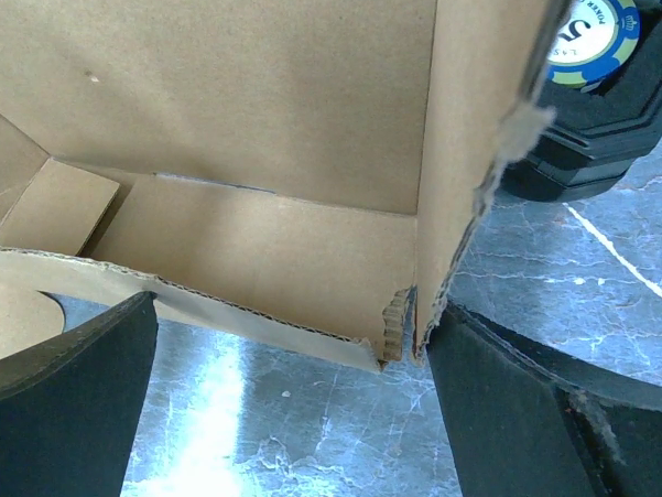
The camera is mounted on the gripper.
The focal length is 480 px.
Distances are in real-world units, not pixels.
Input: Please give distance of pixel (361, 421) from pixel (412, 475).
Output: Approx. 24 millimeters.
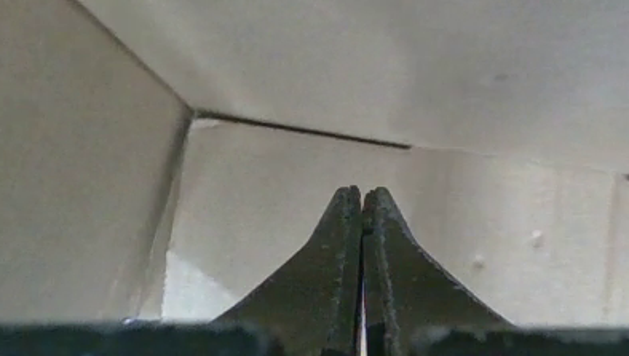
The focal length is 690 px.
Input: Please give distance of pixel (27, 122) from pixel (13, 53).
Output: Approx. 15 millimeters.
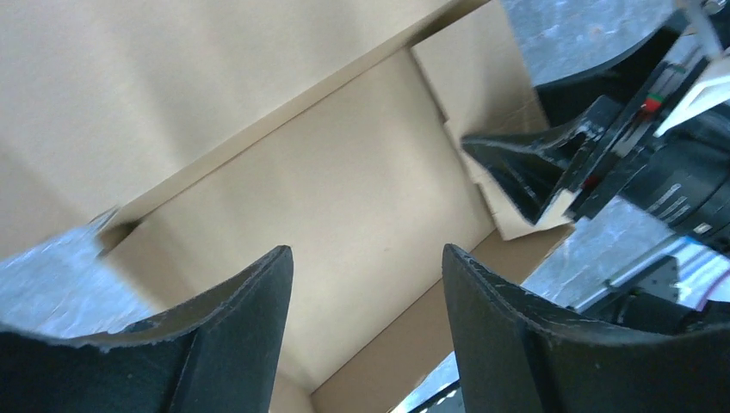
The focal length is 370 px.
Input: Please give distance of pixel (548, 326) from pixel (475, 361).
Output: Approx. 40 millimeters.
